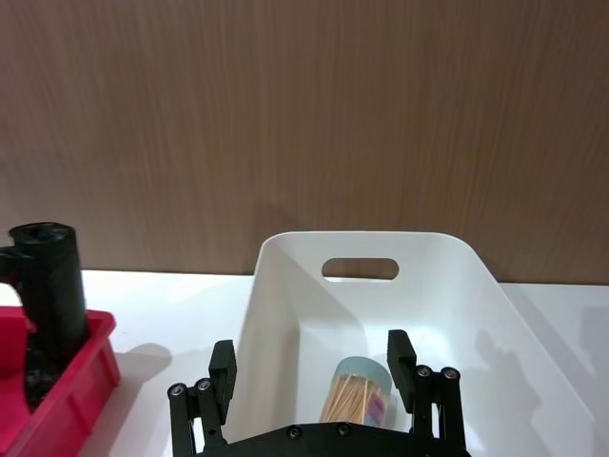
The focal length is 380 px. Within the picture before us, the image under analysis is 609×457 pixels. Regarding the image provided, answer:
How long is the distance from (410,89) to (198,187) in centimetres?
26.6

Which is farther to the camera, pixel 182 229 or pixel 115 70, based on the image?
pixel 182 229

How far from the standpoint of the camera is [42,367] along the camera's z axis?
300 mm

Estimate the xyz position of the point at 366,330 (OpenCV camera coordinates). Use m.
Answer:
(0.070, 0.112, 0.411)

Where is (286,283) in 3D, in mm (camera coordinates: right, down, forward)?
(-17, 57, 392)

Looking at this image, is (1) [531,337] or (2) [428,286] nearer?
(1) [531,337]

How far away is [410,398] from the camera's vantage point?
0.13m

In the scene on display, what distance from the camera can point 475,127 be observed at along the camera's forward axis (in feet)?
1.32

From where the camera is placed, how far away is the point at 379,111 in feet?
1.31

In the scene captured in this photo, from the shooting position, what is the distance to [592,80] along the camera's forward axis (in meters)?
0.37

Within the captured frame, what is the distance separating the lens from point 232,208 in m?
0.47

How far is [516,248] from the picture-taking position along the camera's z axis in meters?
0.47

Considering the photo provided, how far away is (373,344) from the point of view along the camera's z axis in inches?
15.73

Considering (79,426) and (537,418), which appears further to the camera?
(79,426)

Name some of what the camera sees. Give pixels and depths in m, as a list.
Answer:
- white box (277,277): 0.380 m

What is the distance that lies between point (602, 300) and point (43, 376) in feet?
2.01

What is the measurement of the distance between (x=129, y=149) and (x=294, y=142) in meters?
0.20

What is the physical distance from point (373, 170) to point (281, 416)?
0.899 feet
